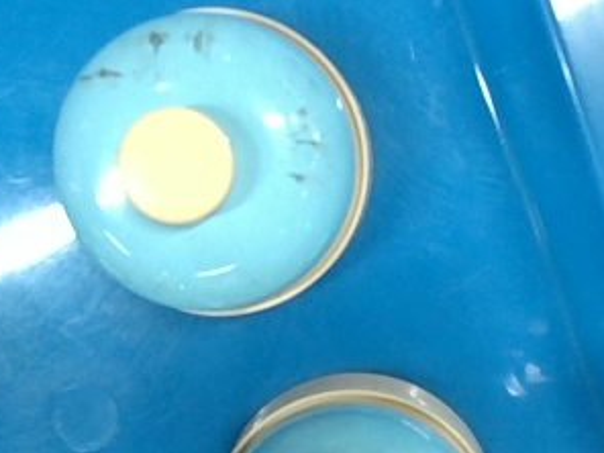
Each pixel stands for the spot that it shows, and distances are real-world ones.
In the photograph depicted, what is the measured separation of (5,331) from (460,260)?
0.106m

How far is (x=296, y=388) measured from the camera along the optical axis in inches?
7.06

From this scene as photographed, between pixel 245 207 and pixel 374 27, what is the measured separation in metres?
0.057

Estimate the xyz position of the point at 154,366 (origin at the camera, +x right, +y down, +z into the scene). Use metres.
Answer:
(-0.034, 0.033, 0.187)

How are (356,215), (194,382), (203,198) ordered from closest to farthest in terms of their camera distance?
1. (203,198)
2. (356,215)
3. (194,382)

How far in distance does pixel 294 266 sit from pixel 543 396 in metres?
0.069

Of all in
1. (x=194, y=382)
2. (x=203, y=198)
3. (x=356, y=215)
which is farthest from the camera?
(x=194, y=382)

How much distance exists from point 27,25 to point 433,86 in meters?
0.091

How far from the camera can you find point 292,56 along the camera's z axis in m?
0.151

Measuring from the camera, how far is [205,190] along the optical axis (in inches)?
5.49

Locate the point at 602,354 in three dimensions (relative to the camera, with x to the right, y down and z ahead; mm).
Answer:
(65, 28, 163)

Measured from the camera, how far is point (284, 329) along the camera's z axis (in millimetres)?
183

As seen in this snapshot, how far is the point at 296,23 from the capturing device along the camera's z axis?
0.580 feet

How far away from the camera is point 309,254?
153 millimetres

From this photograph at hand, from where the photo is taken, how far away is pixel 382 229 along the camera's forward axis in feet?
0.583

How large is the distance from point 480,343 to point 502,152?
44mm

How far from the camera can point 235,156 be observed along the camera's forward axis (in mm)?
142

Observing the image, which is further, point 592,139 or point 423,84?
point 423,84

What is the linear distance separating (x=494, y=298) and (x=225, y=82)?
0.253 feet

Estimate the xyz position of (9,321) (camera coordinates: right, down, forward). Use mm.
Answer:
(-67, 22, 190)

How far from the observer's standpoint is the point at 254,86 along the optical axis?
145mm

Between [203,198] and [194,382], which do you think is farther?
[194,382]
